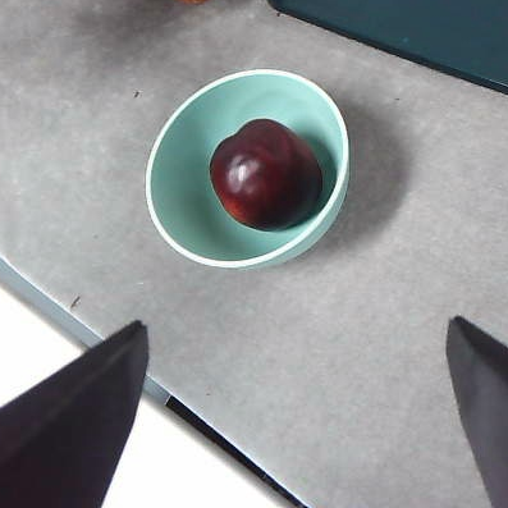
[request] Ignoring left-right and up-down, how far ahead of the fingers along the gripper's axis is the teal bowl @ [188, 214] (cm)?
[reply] 20.6 cm
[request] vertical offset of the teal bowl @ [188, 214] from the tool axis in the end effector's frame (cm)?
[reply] Down 5.7 cm
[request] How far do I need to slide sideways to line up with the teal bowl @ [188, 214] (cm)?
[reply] Left 6.3 cm
